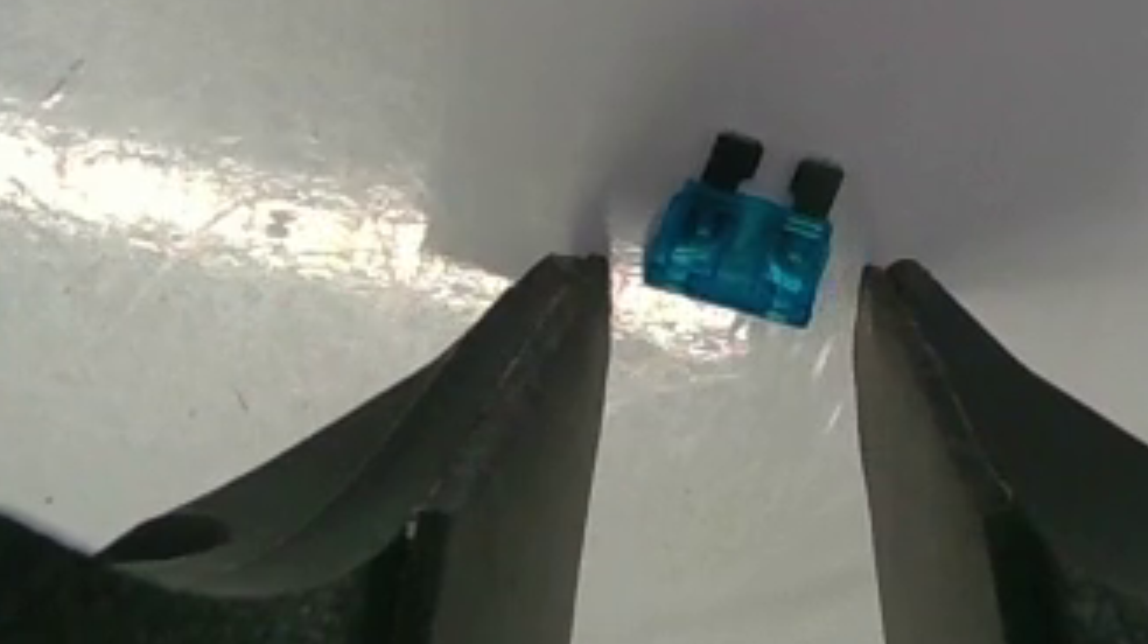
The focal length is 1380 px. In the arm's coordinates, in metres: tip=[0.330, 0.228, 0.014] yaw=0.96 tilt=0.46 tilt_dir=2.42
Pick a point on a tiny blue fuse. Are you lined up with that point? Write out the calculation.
Tiny blue fuse: at (733, 250)
Spot straight below the gripper: (703, 288)
Offset right in the image ≈ 0.003 m
Offset up in the image ≈ 0.007 m
Image right, in the arm's axes = (cos(yaw), sin(yaw)) = (cos(0.96), sin(0.96)) = (0.574, 0.819)
Image up, in the arm's axes = (-sin(yaw), cos(yaw)) = (-0.819, 0.574)
Move = offset right × image right + offset up × image up = 0.003 × (0.574, 0.819) + 0.007 × (-0.819, 0.574) = (-0.004, 0.006) m
New position = tip + move = (0.330, 0.228) + (-0.004, 0.006) = (0.326, 0.234) m
Distance to move = √((-0.004)² + 0.006²) = 0.007 m
Lined up (within 0.02 m)? 0.007 < 0.02, so yes
